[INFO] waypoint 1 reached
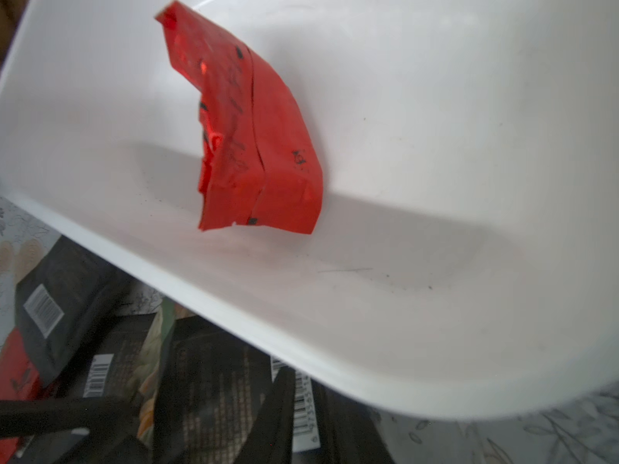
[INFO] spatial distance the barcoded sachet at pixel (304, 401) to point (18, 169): 6.3 in
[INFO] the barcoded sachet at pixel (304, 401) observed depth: 4.2 in
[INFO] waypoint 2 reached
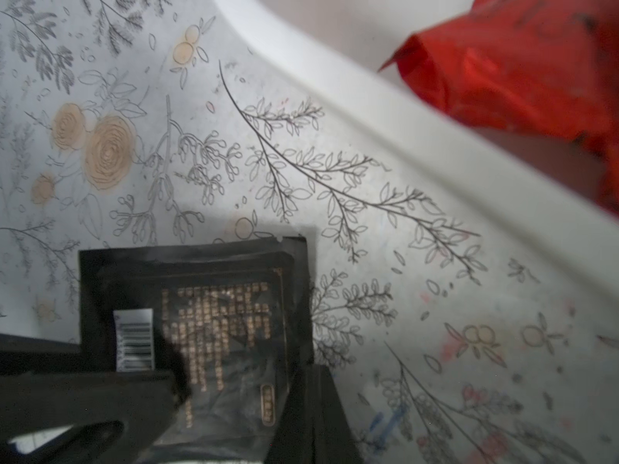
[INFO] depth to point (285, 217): 4.3 in
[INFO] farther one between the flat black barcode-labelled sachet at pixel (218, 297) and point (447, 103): the flat black barcode-labelled sachet at pixel (218, 297)
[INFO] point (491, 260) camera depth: 3.4 in
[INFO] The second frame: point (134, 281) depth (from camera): 3.9 in
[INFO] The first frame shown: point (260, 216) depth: 3.9 in
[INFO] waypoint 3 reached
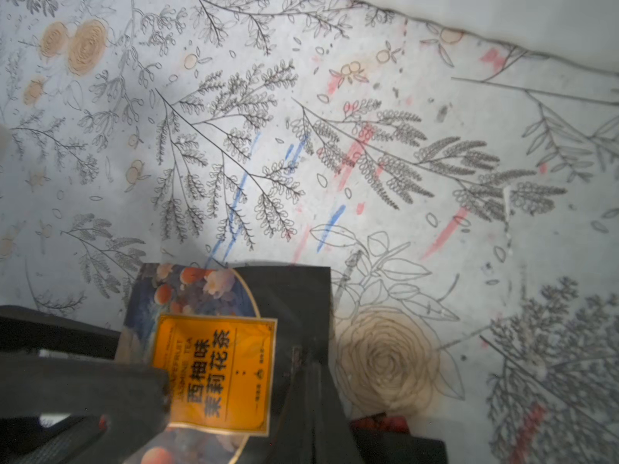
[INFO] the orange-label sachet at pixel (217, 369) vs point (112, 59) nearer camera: the orange-label sachet at pixel (217, 369)
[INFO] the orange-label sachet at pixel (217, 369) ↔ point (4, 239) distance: 7.8 in
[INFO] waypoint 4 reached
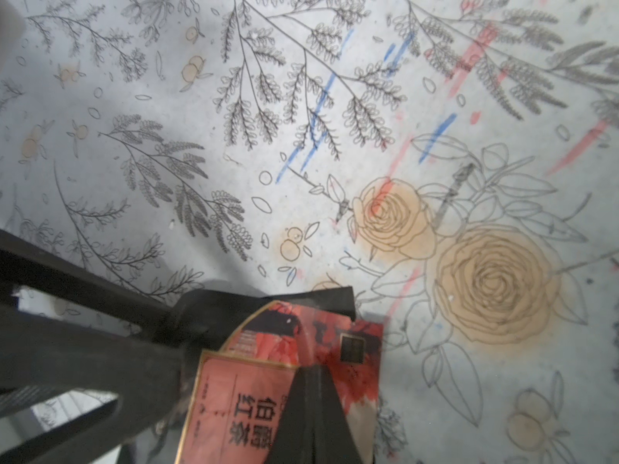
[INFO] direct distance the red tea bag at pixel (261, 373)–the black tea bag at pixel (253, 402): 0.4 in
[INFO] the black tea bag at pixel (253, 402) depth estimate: 3.8 in
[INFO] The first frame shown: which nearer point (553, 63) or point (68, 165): point (553, 63)
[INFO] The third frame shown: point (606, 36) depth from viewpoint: 3.0 in
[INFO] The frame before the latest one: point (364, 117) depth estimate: 4.5 in
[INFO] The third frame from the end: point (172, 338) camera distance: 3.9 in
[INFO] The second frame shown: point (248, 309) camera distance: 3.9 in
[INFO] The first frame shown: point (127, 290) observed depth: 6.6 in
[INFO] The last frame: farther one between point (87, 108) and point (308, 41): point (87, 108)
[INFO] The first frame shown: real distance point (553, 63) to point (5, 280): 15.1 in
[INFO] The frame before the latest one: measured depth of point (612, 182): 3.4 in
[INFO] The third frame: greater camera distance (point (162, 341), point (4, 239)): point (4, 239)
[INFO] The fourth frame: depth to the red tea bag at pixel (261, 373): 3.9 in
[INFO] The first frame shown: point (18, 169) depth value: 4.7 in
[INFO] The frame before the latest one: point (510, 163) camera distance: 3.7 in
